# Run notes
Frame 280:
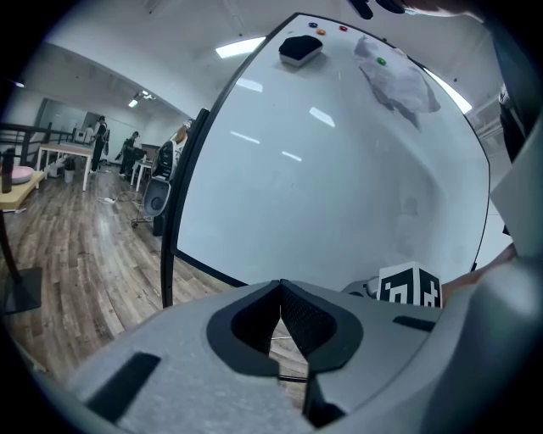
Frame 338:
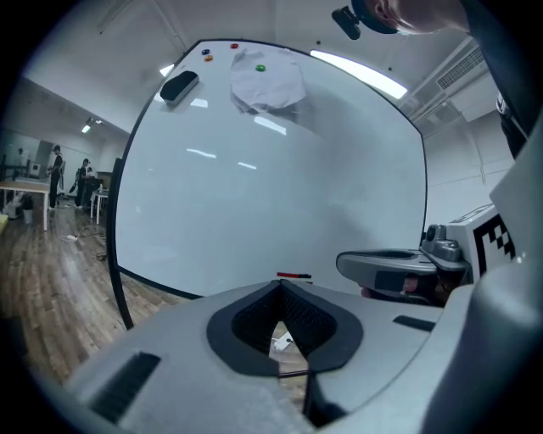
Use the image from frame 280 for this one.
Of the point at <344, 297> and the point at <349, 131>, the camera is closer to the point at <344, 297>.
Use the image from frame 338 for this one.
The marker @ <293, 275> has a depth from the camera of 314 millimetres.
